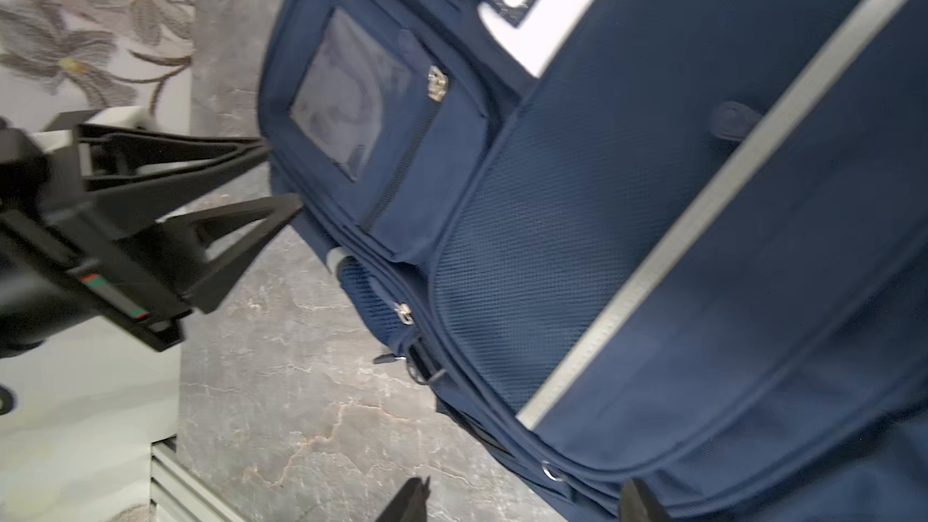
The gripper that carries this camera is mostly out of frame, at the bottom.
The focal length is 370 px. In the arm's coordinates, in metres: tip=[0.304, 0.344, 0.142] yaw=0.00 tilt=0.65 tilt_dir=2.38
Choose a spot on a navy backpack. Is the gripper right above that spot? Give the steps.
Navy backpack: pixel (685, 256)
Where the gripper would land: (600, 410)
Error right in the image ~ 0.033 m
Error up in the image ~ 0.063 m
Image right, in the arm's axes = (cos(yaw), sin(yaw)) = (cos(0.00), sin(0.00)) = (1.000, 0.000)
Image up, in the arm's axes = (-sin(yaw), cos(yaw)) = (0.000, 1.000)
Move = error right * image right + error up * image up = 0.033 * (1.000, 0.000) + 0.063 * (0.000, 1.000) = (0.033, 0.063) m
Goal = tip + move = (0.304, 0.344) + (0.033, 0.063) = (0.337, 0.407) m
Length of the move = sqrt(0.033**2 + 0.063**2) = 0.071 m
Lined up (within 0.02 m)? 0.071 >= 0.02, so no
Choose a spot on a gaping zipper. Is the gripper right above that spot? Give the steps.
Gaping zipper: pixel (436, 77)
Where the gripper would land: (600, 410)
Error right in the image ~ -0.091 m
Error up in the image ~ 0.157 m
Image right, in the arm's axes = (cos(yaw), sin(yaw)) = (cos(0.00), sin(0.00)) = (1.000, 0.000)
Image up, in the arm's axes = (-sin(yaw), cos(yaw)) = (0.000, 1.000)
Move = error right * image right + error up * image up = -0.091 * (1.000, 0.000) + 0.157 * (0.000, 1.000) = (-0.091, 0.157) m
Goal = tip + move = (0.304, 0.344) + (-0.091, 0.157) = (0.213, 0.501) m
Length of the move = sqrt((-0.091)**2 + 0.157**2) = 0.181 m
Lined up (within 0.02 m)? 0.181 >= 0.02, so no
